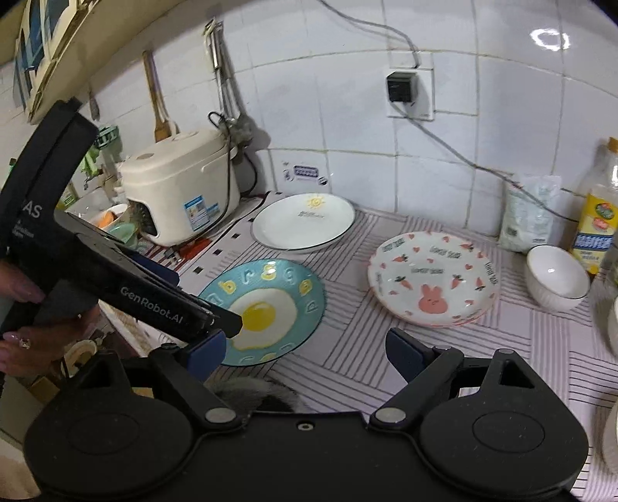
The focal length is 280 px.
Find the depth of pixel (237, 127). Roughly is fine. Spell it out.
Fifty-five centimetres.
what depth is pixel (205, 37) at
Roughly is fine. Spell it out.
Forty-five centimetres.
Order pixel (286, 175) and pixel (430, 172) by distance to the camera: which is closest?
Pixel (430, 172).
